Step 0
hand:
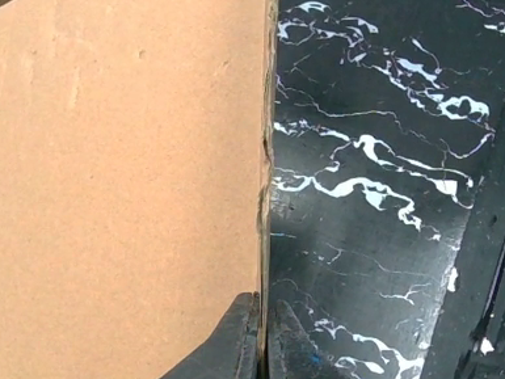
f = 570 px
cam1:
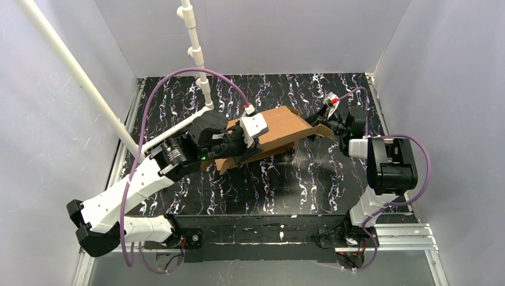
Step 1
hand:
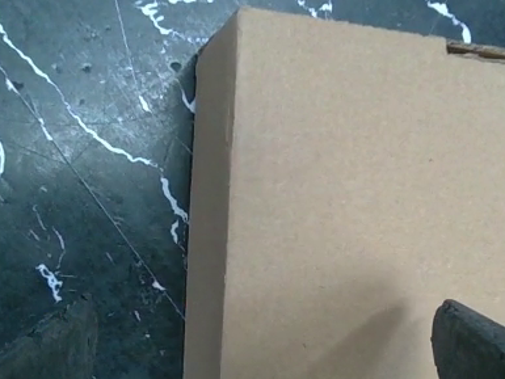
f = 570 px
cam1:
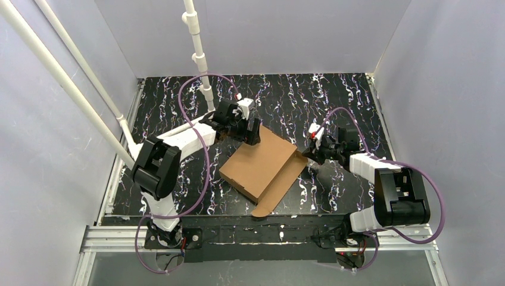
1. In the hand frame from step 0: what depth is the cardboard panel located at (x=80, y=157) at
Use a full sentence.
The camera's distance to the cardboard panel located at (x=80, y=157) comes out to 8.8 in.
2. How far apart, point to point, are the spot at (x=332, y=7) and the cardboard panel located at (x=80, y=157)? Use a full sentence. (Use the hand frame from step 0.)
The spot at (x=332, y=7) and the cardboard panel located at (x=80, y=157) sit about 15.4 in from each other.
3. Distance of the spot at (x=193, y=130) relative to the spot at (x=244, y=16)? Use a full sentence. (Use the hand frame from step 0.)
Measured in 3D, the distance from the spot at (x=244, y=16) to the spot at (x=193, y=130) is 1.7 in.
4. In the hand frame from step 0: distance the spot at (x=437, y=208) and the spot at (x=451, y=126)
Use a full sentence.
From the spot at (x=437, y=208) to the spot at (x=451, y=126) it is 3.1 in.
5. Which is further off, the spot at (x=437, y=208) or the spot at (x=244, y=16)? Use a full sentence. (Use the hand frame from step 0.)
Of the spot at (x=437, y=208) and the spot at (x=244, y=16), the more distant from the viewpoint is the spot at (x=437, y=208).
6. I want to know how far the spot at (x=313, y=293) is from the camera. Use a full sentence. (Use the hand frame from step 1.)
Along the camera's viewing axis, the spot at (x=313, y=293) is 5.9 in out.
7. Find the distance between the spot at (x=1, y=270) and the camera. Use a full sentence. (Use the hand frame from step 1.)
Measured from the camera, the spot at (x=1, y=270) is 7.4 in away.
